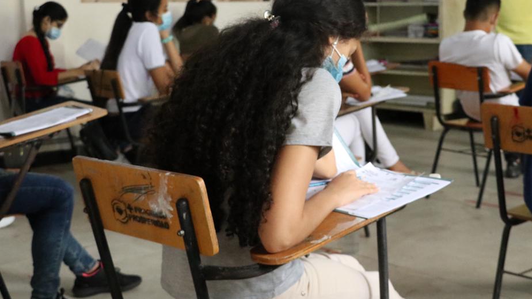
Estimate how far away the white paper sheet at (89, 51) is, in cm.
514.5
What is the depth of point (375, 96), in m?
3.424
